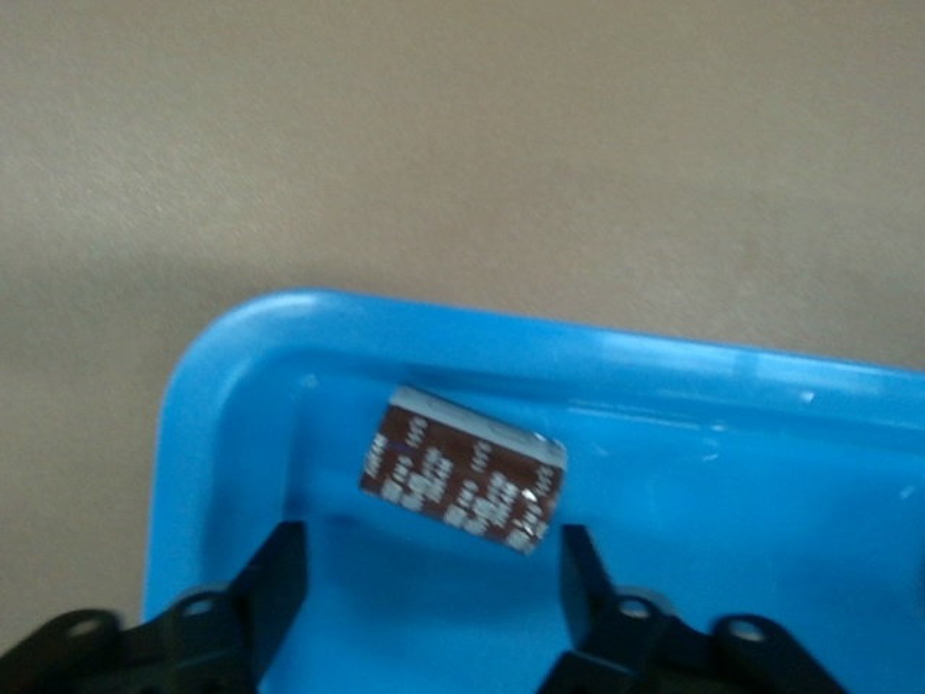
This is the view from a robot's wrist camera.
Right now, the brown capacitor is 5 cm from the gripper tips.
